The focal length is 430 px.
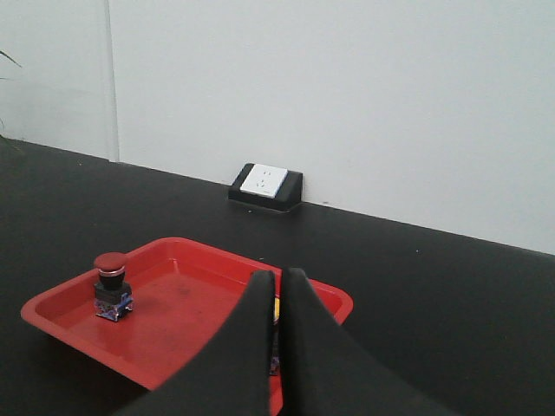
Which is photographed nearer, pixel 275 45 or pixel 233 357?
pixel 233 357

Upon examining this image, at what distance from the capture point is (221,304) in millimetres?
575

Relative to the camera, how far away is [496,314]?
603mm

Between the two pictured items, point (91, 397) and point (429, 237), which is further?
point (429, 237)

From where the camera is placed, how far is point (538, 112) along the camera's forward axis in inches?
29.52

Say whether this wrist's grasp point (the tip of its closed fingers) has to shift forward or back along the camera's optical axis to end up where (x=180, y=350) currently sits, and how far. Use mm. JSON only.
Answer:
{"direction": "forward", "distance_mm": 365}

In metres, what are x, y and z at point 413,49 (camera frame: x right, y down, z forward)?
(0.254, -0.271, 0.810)

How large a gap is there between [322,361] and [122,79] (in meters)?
1.20

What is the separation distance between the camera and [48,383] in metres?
0.43

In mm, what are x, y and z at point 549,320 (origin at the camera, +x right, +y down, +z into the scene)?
(375, 175, 595)

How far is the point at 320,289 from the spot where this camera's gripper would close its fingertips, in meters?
0.47

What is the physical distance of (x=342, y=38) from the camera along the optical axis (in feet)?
2.83

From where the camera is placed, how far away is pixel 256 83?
3.192 ft

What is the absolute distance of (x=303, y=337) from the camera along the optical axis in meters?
0.08

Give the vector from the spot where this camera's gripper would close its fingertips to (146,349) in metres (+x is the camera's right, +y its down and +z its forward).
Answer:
(-0.147, 0.145, 0.363)

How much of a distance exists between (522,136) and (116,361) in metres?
0.74

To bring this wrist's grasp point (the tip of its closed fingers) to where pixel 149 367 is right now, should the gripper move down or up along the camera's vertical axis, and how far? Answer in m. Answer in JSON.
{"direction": "down", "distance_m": 0.155}

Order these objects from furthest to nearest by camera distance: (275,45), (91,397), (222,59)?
(222,59)
(275,45)
(91,397)

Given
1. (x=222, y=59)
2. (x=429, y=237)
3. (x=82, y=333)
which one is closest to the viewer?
(x=82, y=333)

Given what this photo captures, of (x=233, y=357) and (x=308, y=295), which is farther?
(x=308, y=295)

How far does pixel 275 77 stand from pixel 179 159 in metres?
0.35

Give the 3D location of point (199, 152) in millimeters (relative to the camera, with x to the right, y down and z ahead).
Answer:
(-199, -107, 1095)

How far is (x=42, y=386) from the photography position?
0.43m

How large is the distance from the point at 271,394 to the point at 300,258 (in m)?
0.33

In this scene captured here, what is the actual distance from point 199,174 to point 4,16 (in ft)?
2.55

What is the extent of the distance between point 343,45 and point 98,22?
668 millimetres

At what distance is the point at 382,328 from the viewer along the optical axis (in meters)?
0.55
